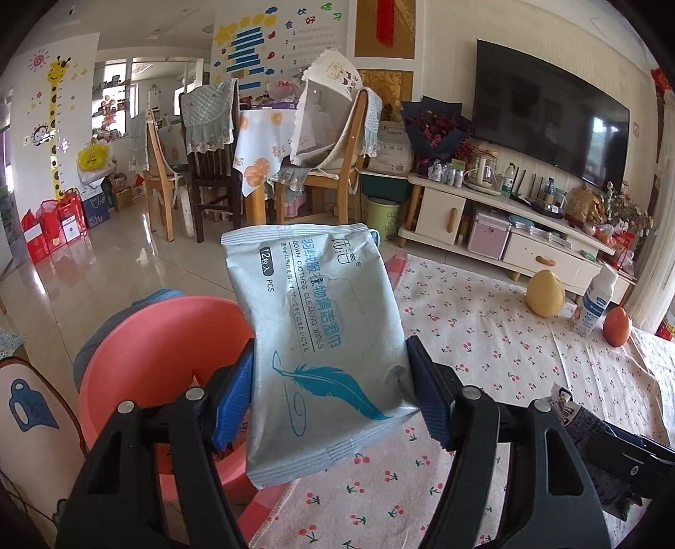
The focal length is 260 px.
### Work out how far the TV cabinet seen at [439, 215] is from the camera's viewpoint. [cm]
134

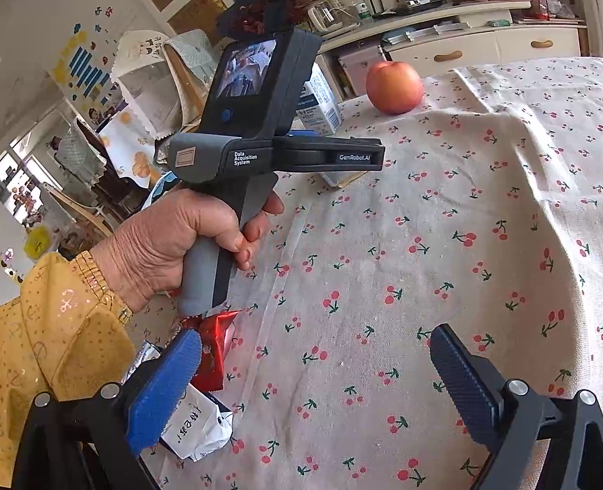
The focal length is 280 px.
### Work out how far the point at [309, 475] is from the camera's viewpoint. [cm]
13

